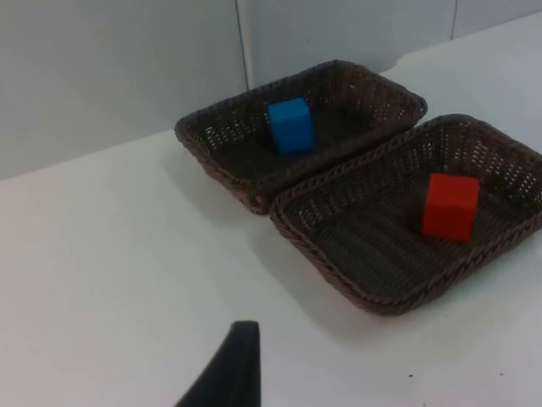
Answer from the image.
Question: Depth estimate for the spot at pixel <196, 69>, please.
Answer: 75.6 centimetres

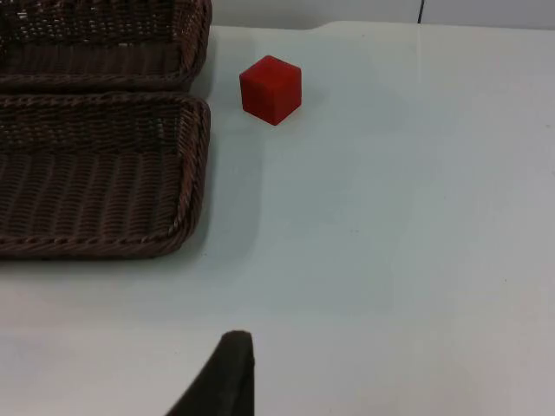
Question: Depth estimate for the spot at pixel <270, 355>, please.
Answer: 41.5 centimetres

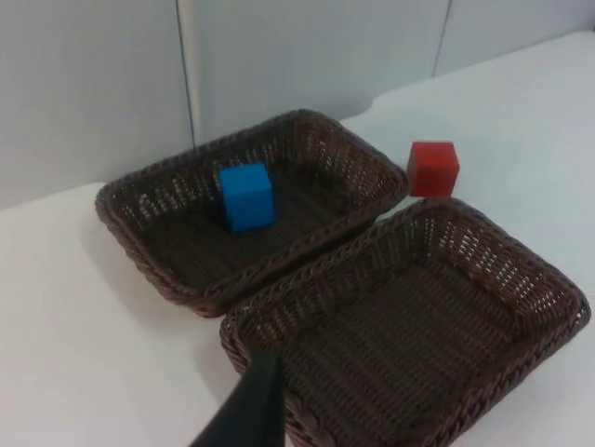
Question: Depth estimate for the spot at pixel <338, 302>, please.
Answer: 54.9 centimetres

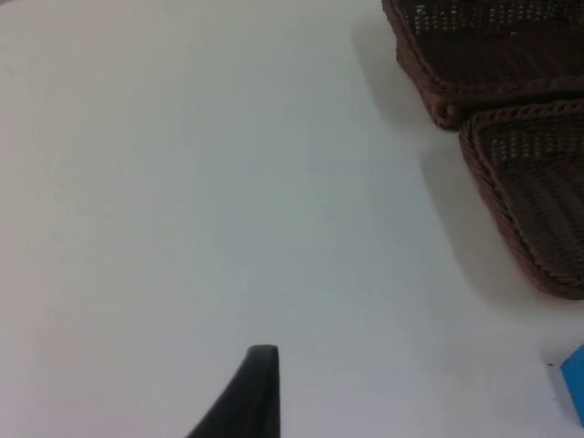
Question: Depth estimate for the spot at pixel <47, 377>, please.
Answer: 41.6 centimetres

